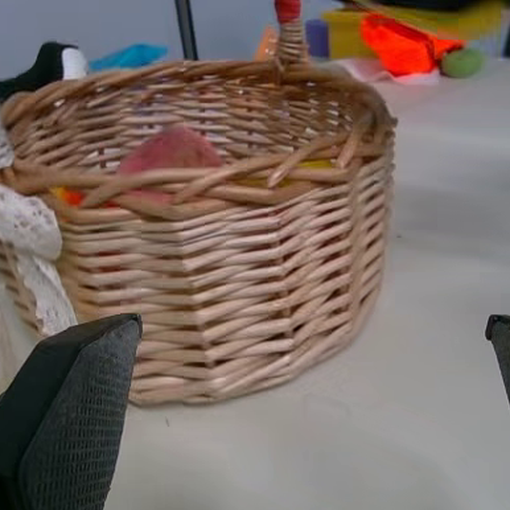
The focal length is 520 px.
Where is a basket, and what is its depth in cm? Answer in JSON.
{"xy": [204, 241], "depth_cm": 17.7}
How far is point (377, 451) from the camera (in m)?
0.190
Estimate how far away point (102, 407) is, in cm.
8.2
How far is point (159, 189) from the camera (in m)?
0.168
